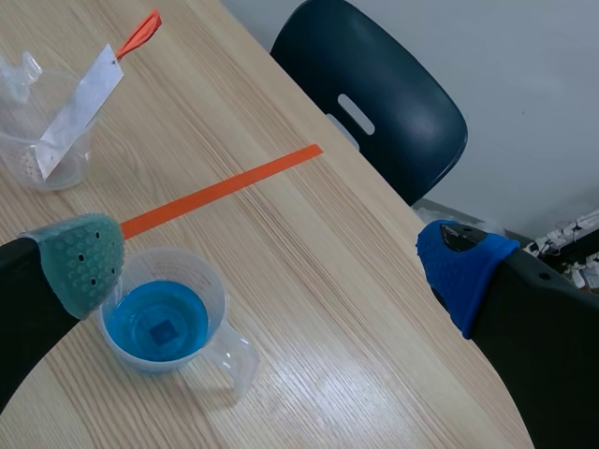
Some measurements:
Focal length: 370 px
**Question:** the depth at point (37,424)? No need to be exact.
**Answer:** Its depth is about 0.28 metres.

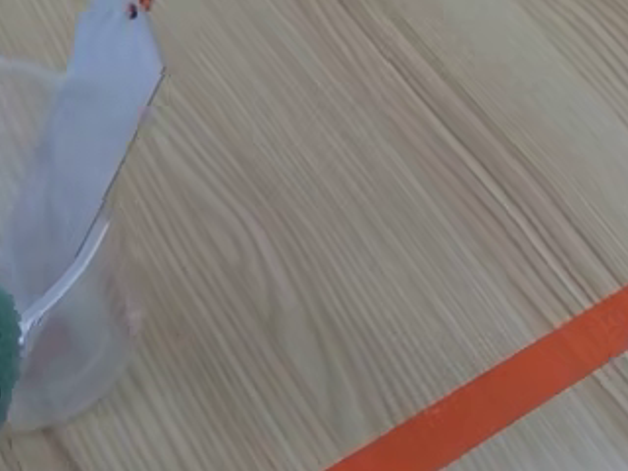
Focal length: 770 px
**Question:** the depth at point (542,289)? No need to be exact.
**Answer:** Its depth is about 0.28 metres.

